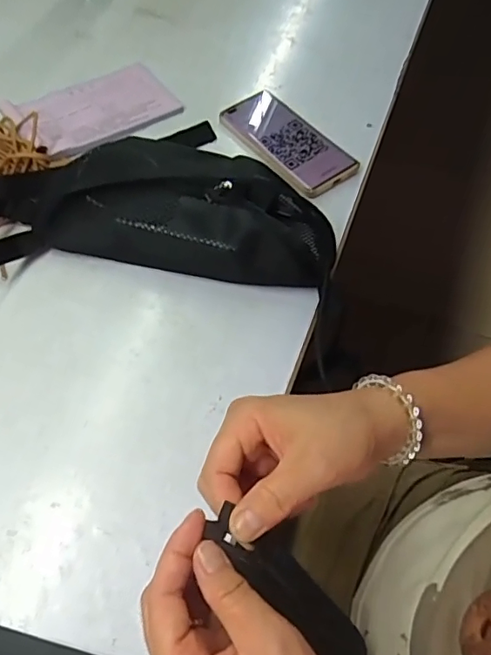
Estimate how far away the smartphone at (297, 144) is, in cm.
60.0
